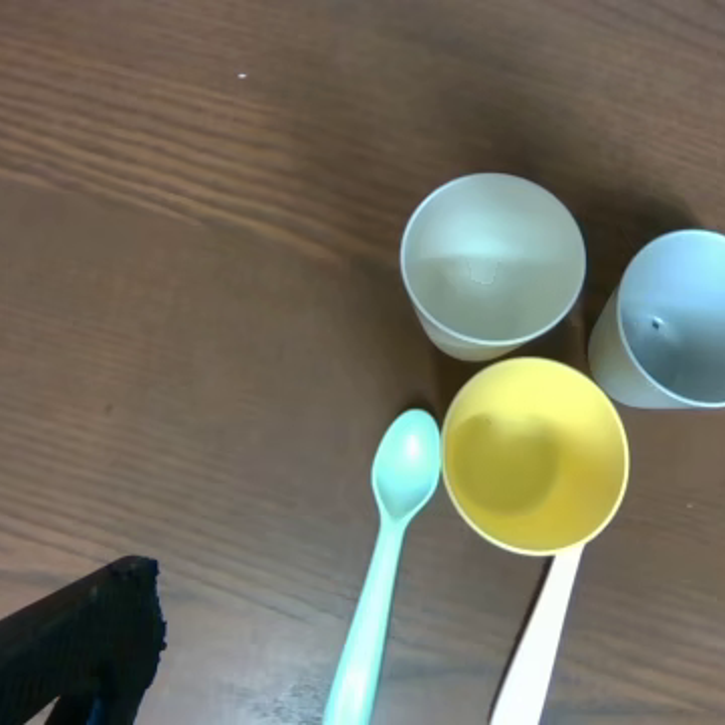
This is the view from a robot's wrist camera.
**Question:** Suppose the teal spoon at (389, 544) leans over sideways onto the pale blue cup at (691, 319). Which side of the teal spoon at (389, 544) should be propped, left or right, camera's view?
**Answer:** right

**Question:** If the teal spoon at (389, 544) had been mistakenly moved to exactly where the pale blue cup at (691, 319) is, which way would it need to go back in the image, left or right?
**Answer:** left

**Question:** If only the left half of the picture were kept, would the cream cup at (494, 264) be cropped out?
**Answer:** yes

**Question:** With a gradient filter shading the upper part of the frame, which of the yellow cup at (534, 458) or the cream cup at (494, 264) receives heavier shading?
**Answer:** the cream cup

